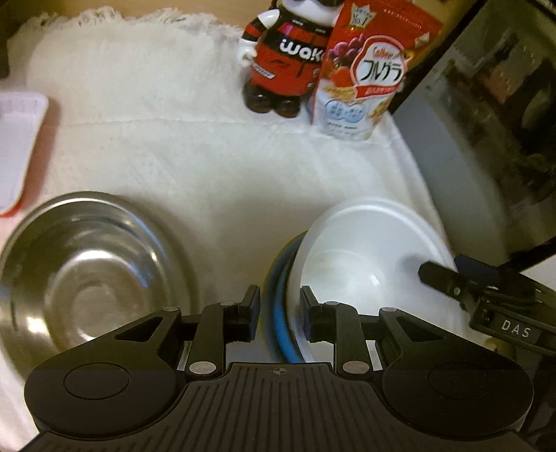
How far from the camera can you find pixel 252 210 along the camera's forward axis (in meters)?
0.280

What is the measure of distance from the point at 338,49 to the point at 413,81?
216 millimetres

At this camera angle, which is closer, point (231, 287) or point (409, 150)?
point (231, 287)

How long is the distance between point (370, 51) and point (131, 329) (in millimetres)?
364

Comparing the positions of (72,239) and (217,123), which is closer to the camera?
(72,239)

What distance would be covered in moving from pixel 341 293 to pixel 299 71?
0.260 metres

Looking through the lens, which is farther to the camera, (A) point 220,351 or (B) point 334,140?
(B) point 334,140

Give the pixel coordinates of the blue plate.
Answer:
(278, 320)

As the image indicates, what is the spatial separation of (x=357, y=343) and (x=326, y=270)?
0.121 metres

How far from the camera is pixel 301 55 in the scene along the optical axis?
0.264 m

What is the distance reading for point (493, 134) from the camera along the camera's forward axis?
0.261 metres

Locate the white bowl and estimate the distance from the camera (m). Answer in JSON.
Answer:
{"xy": [368, 257], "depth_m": 0.195}

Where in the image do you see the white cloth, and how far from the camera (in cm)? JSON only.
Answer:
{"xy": [181, 139], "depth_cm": 28.5}

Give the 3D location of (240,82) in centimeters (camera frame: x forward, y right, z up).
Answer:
(35.5, -6.2, 22.4)

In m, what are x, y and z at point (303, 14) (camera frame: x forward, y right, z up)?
(0.220, 0.026, 0.240)

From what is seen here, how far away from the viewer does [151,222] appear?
17.5 centimetres

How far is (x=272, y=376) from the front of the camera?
0.190 ft

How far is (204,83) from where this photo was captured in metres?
0.320

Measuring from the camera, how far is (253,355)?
209mm

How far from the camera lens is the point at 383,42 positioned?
0.872ft
